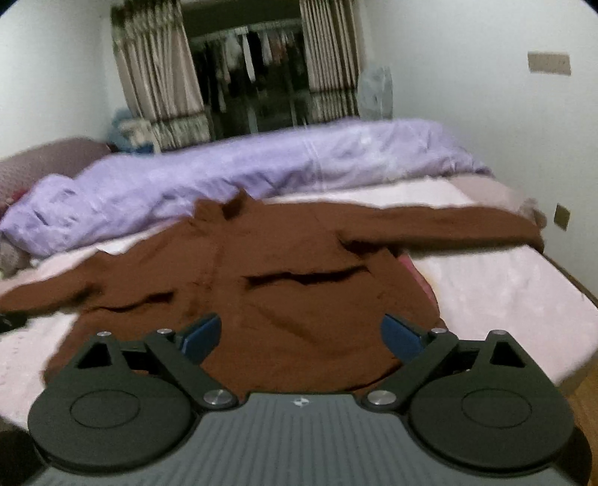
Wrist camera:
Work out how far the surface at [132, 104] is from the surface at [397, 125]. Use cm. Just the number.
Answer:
263.7
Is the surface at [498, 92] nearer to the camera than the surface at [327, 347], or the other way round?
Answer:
surface at [327, 347]
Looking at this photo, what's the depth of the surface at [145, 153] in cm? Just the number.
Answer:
213.0
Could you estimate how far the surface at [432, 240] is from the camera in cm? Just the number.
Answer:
41.2
